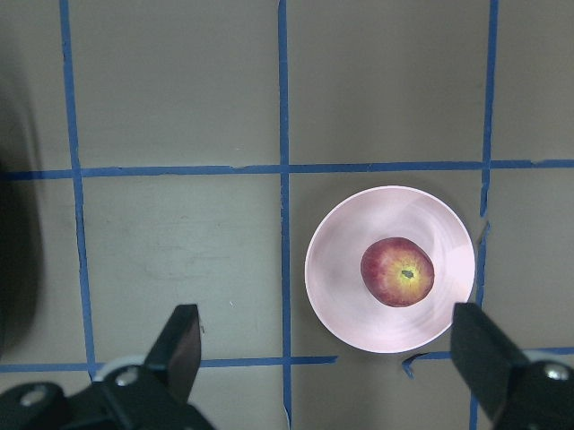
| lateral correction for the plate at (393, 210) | Right |
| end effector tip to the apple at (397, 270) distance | 29.1 cm |
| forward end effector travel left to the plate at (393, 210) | 33.8 cm |
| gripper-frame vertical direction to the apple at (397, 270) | Down |
